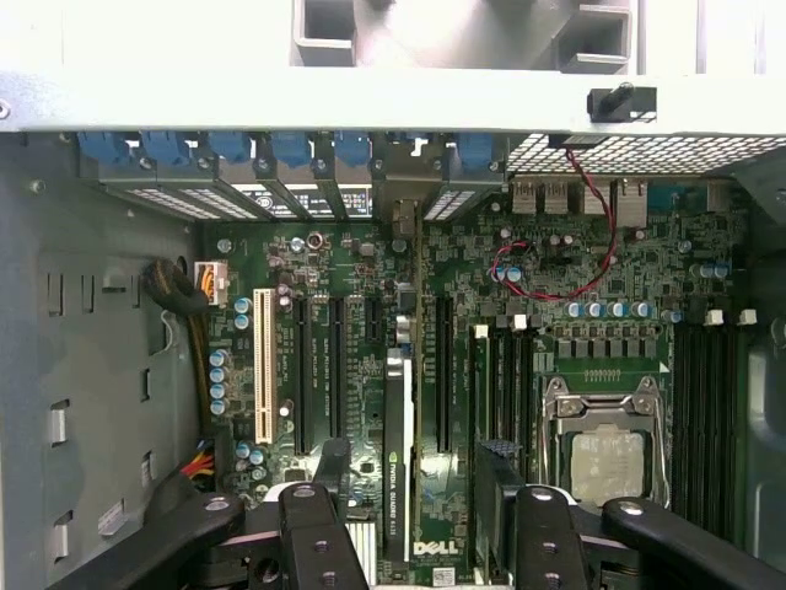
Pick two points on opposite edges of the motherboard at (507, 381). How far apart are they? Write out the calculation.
True size ≈ 29.7 cm
Edge pixels: (210, 393), (718, 373)
Apparent size = √((718 - 210)² + (393 - 373)²) = 508 px
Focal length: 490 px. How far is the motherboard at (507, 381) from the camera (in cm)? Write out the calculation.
Depth = focal length × true size / apparent size = 490 × 29.7 / 508 = 28.6 cm
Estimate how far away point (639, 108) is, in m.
0.133
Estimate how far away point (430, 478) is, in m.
0.283
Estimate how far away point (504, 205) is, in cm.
27.9
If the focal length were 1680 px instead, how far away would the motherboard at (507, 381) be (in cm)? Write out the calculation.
Depth = focal length × true size / apparent size = 1680 × 29.7 / 508 = 98.2 cm
